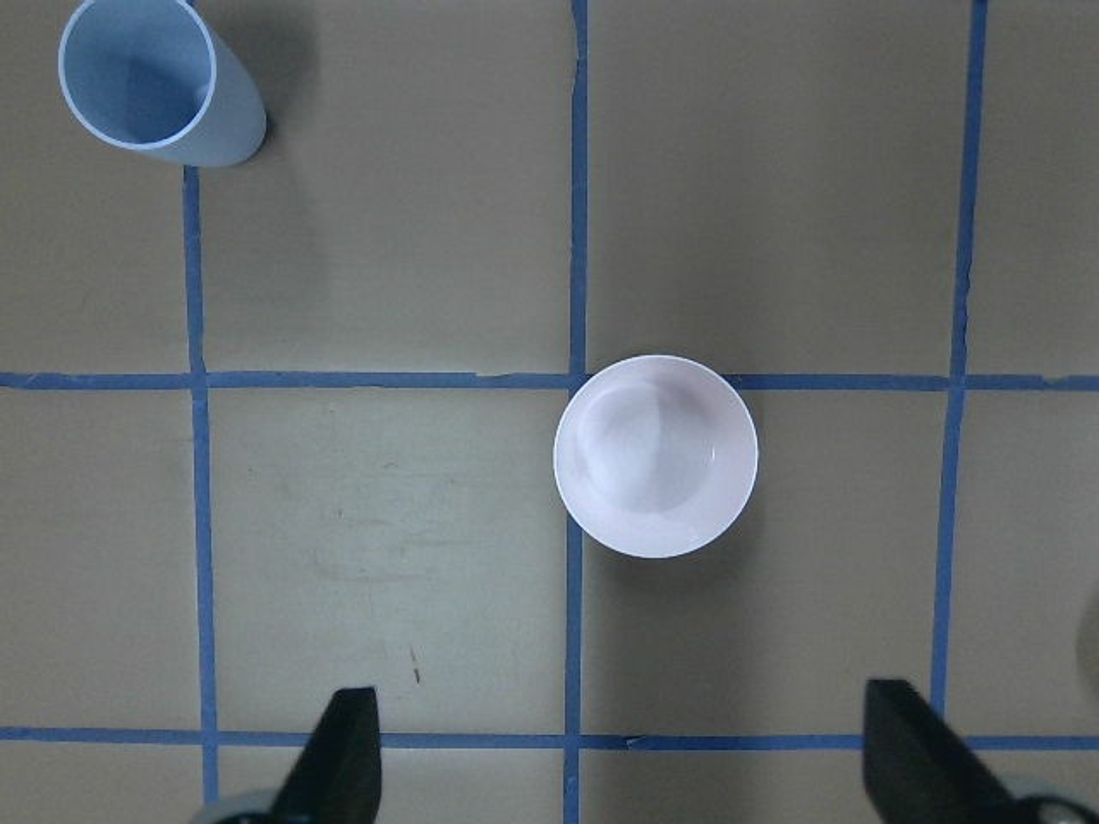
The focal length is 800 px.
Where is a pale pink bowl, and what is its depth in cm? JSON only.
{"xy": [656, 457], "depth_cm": 51.0}
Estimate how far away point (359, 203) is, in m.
0.494
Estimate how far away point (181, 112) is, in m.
0.490
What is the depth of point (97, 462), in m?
0.516
